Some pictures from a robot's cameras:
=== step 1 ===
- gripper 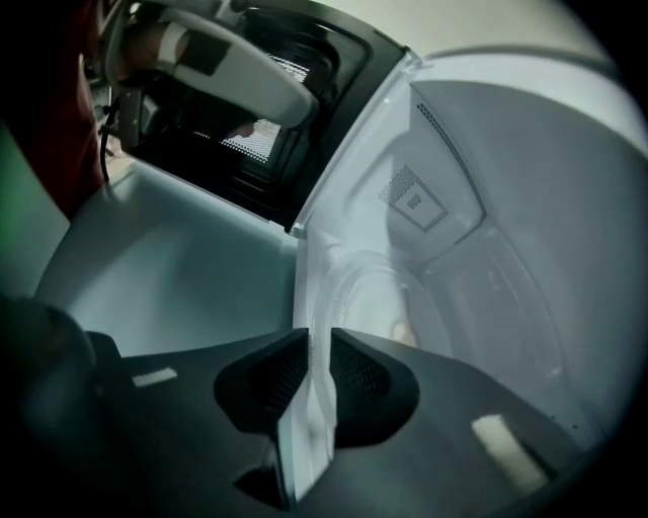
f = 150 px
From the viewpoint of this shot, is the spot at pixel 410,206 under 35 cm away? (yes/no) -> Yes.
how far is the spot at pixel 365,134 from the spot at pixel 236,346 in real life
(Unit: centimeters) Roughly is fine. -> 18 cm.
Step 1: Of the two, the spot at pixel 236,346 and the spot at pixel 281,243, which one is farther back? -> The spot at pixel 281,243.
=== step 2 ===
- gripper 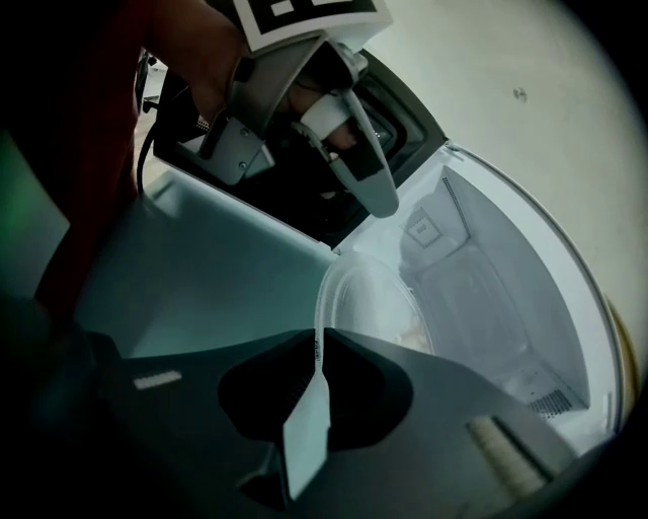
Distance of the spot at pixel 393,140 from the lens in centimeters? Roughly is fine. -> 15 cm.
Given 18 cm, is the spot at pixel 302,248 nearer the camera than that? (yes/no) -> No.
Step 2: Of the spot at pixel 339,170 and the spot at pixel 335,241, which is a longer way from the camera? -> The spot at pixel 335,241.
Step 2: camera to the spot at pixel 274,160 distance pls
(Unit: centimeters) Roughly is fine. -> 10 cm.
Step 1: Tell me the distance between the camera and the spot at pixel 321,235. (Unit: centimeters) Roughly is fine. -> 19 cm.
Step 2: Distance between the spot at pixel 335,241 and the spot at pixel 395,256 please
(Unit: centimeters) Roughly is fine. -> 14 cm.
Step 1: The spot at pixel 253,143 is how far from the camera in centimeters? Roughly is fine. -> 14 cm.
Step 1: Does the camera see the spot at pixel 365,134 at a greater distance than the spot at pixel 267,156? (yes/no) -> No.
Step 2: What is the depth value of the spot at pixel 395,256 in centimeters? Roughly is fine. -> 30 cm.
